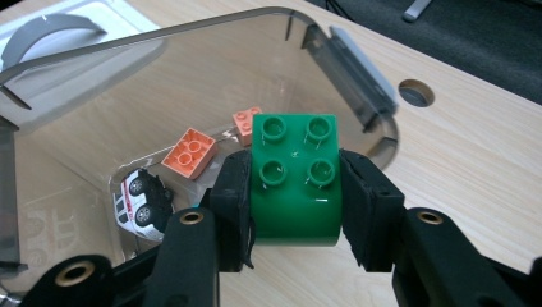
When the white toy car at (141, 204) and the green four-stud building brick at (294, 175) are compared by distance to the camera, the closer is the green four-stud building brick.
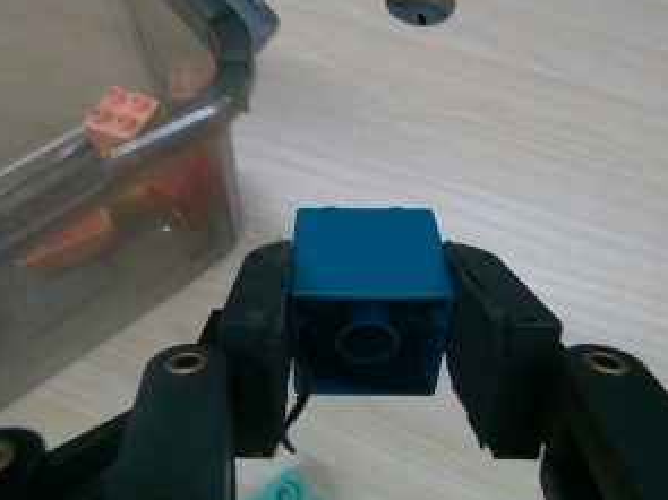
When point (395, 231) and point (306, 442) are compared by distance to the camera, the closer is point (395, 231).
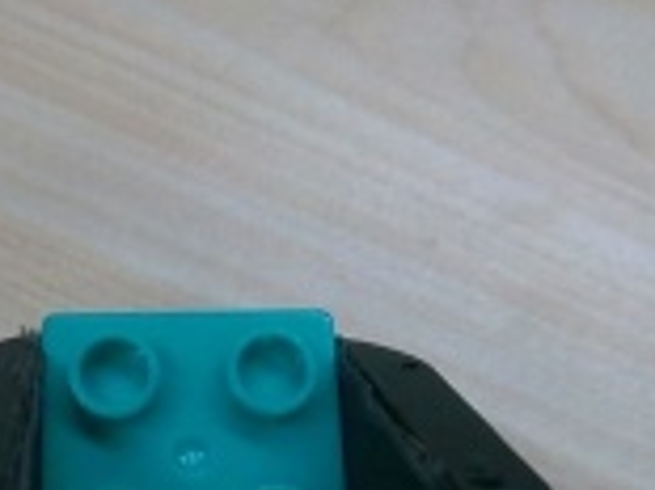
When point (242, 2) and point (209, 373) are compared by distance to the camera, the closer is point (209, 373).
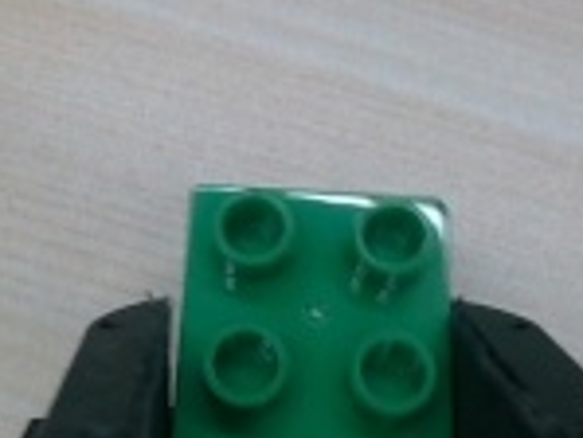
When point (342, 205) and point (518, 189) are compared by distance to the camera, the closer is point (342, 205).
